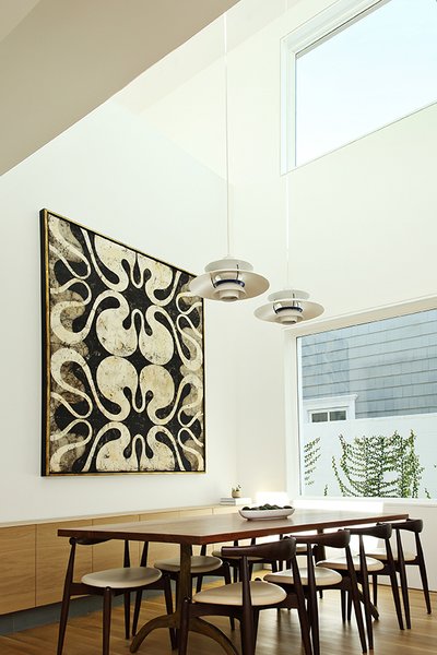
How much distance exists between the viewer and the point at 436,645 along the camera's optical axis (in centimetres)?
362

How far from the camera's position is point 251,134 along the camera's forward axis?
291 inches

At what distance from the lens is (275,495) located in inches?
253

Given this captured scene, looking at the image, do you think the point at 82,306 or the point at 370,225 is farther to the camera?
the point at 370,225

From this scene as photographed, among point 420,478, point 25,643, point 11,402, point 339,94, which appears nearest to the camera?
point 25,643

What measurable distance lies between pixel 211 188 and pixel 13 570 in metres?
4.42

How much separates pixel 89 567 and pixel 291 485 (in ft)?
8.17

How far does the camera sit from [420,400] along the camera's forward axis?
5.81 m

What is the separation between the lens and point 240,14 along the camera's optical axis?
6.98 metres

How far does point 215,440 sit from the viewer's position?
262 inches

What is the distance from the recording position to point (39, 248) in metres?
5.02

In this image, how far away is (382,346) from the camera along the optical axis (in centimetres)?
612

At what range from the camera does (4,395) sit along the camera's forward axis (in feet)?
15.2

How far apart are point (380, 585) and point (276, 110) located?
191 inches

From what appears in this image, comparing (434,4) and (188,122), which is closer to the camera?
(434,4)

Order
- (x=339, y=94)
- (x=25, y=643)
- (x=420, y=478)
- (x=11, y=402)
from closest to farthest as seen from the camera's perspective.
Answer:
(x=25, y=643) < (x=11, y=402) < (x=420, y=478) < (x=339, y=94)

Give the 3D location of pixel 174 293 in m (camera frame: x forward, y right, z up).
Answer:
(6.23, -0.41, 0.32)

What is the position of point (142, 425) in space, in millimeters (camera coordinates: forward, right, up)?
(5656, -645, -830)

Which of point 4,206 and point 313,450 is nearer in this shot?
point 4,206

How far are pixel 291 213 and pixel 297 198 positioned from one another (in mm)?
167

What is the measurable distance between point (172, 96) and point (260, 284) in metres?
4.97

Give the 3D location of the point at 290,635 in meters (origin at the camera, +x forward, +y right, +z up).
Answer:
(3.90, 0.42, -1.81)

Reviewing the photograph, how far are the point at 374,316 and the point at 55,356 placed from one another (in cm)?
292
